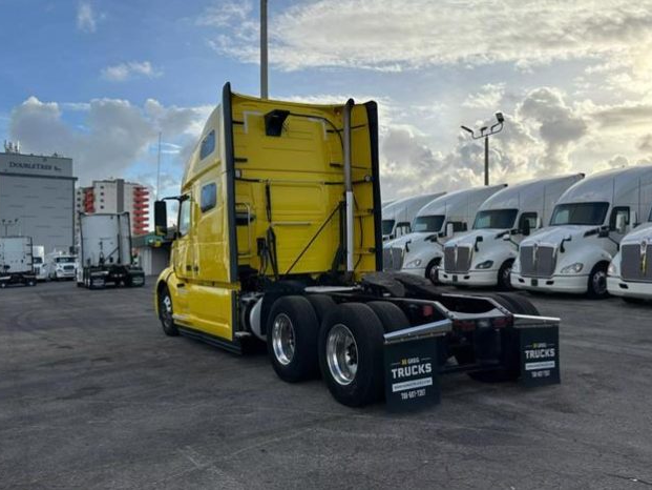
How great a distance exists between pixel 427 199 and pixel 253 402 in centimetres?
2361

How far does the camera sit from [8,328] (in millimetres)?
13683

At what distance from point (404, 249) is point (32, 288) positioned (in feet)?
72.4

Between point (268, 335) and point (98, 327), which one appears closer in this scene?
point (268, 335)

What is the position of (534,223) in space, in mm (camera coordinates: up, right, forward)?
(691, 6694, 19899)

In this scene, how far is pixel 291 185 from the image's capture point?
8935mm

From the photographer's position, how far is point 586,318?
41.1 feet

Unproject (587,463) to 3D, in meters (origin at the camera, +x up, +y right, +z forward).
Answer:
(-1.51, 1.82, 4.31)

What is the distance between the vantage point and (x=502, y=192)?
2115 centimetres

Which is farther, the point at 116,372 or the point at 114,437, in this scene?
the point at 116,372

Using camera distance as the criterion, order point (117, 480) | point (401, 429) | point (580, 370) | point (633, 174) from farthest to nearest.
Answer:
point (633, 174) → point (580, 370) → point (401, 429) → point (117, 480)

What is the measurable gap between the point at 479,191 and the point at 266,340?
18.1m

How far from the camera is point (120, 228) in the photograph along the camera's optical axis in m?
30.6

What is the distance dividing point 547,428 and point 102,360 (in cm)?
640

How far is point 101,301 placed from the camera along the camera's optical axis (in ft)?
69.6

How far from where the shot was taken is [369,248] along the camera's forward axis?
9238 millimetres

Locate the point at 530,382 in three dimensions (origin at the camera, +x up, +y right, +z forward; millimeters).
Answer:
(-1391, 2080, 6310)

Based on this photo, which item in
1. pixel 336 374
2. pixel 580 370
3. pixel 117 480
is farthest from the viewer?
pixel 580 370

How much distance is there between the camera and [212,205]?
8914mm

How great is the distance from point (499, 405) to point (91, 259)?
90.4ft

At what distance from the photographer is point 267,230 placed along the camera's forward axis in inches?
341

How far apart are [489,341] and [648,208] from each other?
1299 cm
